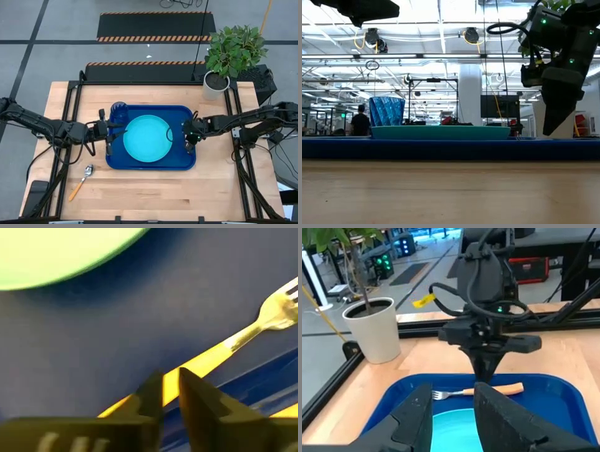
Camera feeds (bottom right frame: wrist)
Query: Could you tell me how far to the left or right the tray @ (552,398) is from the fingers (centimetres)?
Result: Right 19.9 cm
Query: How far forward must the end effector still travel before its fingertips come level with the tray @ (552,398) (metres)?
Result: 0.280 m
